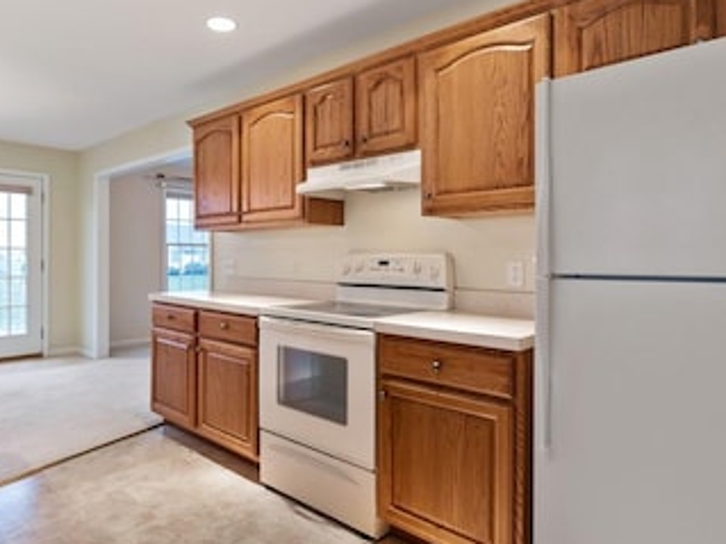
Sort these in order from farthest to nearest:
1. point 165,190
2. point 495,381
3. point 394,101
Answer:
point 165,190
point 394,101
point 495,381

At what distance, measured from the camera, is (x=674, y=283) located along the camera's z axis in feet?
4.35

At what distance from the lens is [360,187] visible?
278 centimetres

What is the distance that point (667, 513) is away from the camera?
4.46 feet

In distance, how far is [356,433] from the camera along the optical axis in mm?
2327

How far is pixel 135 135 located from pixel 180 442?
3.20 metres

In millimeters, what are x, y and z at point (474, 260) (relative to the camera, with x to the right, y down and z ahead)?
(511, -64, 2581)

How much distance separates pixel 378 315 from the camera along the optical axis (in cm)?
249

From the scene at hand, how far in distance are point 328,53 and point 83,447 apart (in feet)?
9.02

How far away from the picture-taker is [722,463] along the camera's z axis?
128 centimetres

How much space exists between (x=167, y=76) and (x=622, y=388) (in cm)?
340

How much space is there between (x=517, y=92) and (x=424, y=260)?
95cm

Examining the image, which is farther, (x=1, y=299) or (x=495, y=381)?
(x=1, y=299)

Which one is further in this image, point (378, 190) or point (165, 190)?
point (165, 190)

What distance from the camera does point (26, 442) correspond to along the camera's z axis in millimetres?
3345

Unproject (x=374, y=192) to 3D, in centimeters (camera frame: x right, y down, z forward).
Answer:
(6, -45, 303)

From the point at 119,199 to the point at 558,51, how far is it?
5.75m

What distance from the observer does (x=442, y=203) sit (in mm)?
2323

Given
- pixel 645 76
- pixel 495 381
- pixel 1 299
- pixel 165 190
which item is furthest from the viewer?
pixel 165 190

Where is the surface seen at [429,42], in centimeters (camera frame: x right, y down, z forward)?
(28, -100, 235)

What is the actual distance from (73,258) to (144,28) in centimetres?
421

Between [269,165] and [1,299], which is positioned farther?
[1,299]

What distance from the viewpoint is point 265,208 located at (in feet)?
10.6
